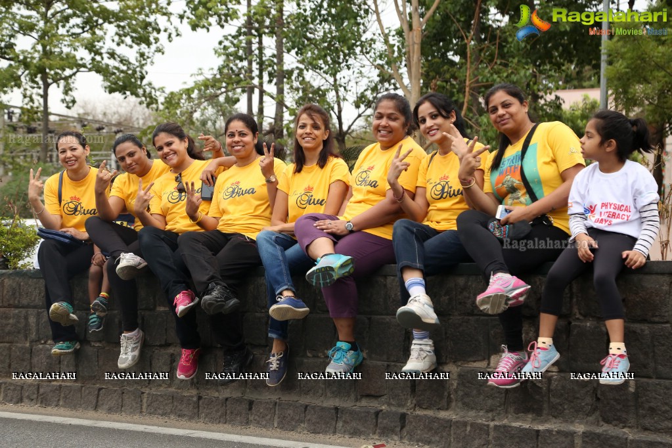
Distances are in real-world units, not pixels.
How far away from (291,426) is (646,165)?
13.8 ft

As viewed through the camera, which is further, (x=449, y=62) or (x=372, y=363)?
(x=449, y=62)

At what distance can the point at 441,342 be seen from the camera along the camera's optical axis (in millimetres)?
5309

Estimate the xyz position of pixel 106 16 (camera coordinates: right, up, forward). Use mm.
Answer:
(-6057, 5475, 21234)

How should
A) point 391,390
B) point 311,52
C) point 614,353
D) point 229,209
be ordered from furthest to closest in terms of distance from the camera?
1. point 311,52
2. point 229,209
3. point 391,390
4. point 614,353

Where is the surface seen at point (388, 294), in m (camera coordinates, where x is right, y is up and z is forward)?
(0.36, -0.49, 5.53)

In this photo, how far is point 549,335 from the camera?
4711 millimetres

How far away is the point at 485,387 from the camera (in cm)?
507

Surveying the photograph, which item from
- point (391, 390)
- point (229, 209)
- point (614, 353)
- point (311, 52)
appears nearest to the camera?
point (614, 353)

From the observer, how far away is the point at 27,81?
22.0m

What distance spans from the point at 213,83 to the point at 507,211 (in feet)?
38.8

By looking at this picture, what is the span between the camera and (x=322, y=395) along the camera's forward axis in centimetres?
576

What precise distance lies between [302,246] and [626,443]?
7.80 feet

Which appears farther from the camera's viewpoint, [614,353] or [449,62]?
[449,62]

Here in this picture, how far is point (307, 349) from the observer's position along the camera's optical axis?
589cm

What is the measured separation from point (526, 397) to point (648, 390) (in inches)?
28.3

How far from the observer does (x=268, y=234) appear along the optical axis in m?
5.75

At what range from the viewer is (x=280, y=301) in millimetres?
5383

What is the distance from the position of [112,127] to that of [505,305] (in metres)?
29.9

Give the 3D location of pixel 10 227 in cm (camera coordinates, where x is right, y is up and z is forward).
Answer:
(-357, -4, 881)

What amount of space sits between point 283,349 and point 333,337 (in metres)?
0.38

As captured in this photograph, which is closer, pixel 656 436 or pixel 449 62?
pixel 656 436

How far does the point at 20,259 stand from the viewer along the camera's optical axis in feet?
28.7
